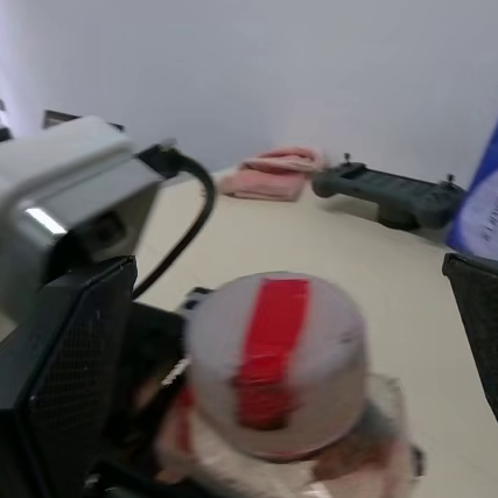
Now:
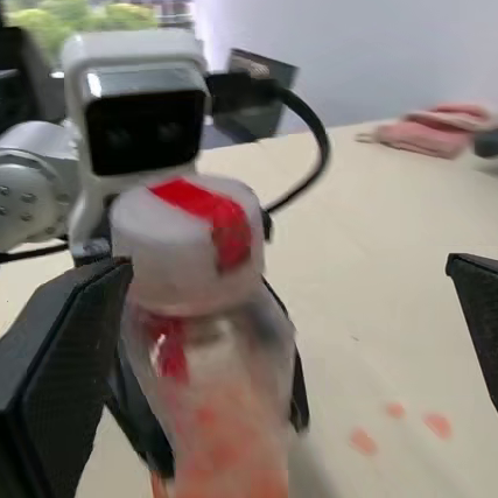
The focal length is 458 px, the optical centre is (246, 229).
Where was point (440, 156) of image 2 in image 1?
[283, 200]
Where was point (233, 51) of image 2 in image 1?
[48, 113]
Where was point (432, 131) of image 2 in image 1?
[269, 176]
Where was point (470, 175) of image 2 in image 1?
[314, 214]
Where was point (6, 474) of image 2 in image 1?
on the gripper
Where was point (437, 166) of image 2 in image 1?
[284, 210]
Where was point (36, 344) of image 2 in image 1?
on the gripper
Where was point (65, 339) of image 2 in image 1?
on the gripper
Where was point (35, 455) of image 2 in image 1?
on the gripper
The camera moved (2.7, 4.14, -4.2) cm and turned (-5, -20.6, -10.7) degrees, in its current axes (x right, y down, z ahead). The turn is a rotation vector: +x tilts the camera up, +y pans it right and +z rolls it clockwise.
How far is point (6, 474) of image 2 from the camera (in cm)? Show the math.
In image 1: it moves with the camera, so can't triangulate
Depth by eye ~ 5.9 cm
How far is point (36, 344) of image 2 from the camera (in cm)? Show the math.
In image 1: it moves with the camera, so can't triangulate
Depth by eye ~ 6.5 cm
